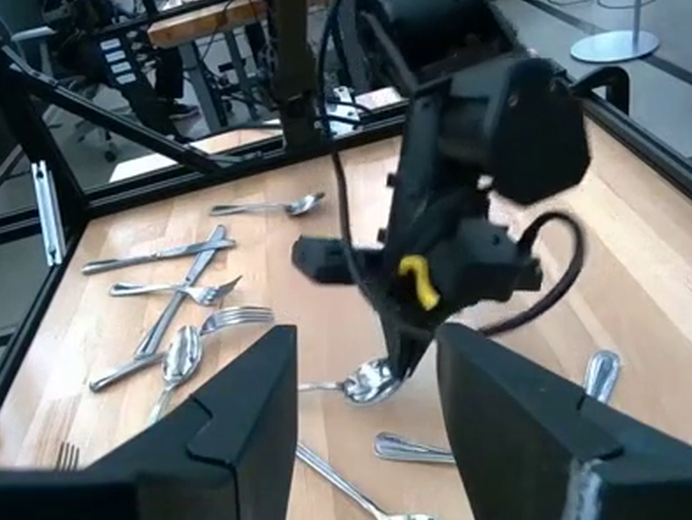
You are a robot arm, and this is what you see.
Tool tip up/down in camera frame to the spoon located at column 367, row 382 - Down
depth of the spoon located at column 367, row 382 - 46.4 cm
